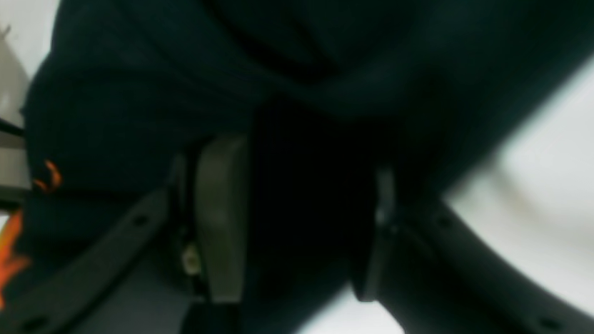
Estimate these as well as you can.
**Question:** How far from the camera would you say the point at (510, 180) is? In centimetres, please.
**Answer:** Close to 12.4 cm.

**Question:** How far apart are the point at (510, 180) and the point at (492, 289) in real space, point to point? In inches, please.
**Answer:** They're about 2.9 in apart.

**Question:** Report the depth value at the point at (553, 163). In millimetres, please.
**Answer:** The depth is 122 mm.

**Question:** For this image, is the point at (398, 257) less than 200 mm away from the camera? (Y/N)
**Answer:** Y

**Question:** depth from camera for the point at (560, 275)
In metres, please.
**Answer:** About 0.117 m.

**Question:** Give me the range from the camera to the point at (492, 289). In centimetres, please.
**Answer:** About 6.1 cm from the camera.

